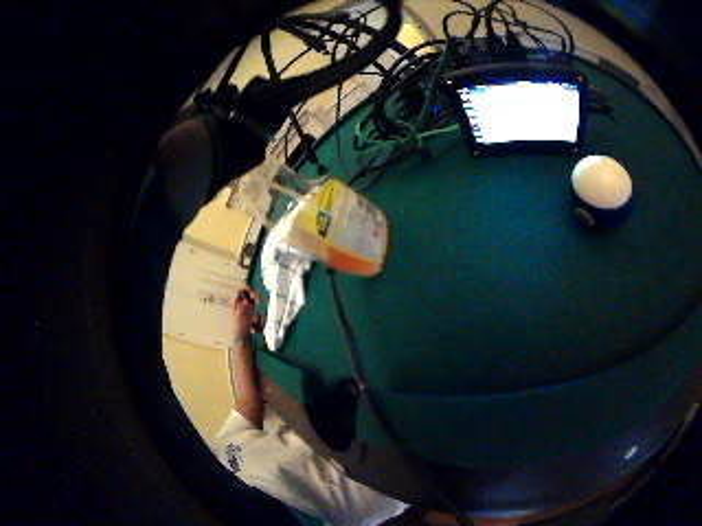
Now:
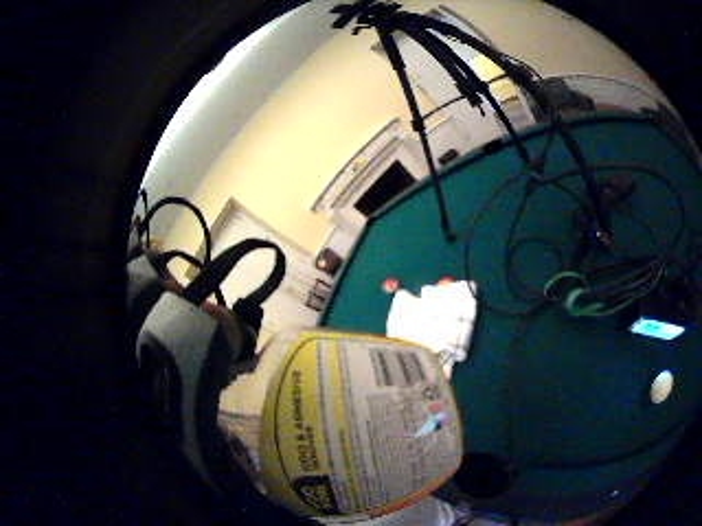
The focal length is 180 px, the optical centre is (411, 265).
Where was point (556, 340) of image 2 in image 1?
[391, 196]
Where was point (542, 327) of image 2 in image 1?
[377, 191]
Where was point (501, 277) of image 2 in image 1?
[350, 172]
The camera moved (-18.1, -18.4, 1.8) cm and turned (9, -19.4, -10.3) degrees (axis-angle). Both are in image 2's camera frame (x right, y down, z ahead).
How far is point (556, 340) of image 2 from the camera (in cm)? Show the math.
Match in image 1: (391, 196)
Lens distortion: too large to triangulate
Estimated depth ≈ 22.5 cm
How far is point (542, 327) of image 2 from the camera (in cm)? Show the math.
Match in image 1: (377, 191)
Lens distortion: too large to triangulate
Estimated depth ≈ 25.6 cm
